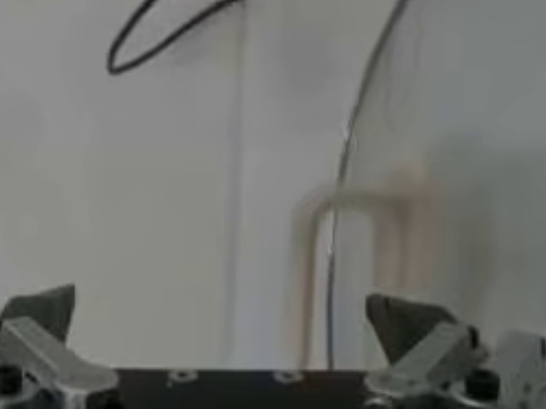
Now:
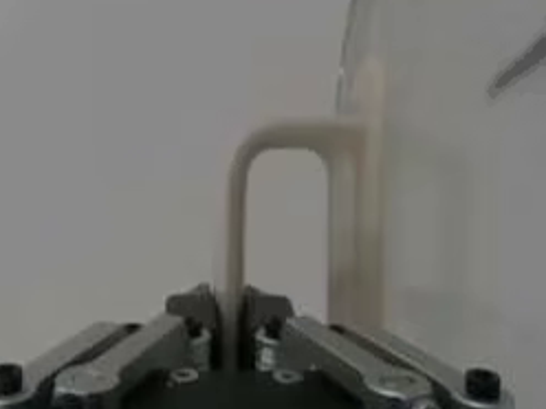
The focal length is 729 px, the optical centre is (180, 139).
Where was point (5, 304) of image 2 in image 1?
out of view
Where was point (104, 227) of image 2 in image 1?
out of view
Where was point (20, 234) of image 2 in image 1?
out of view
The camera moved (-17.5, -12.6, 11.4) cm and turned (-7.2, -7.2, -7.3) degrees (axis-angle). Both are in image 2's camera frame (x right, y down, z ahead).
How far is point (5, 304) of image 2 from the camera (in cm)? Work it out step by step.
Match in image 1: out of view, so can't triangulate
Depth ≈ 52.0 cm
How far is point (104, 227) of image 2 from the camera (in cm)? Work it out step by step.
Match in image 1: out of view, so can't triangulate
Depth ≈ 52.5 cm
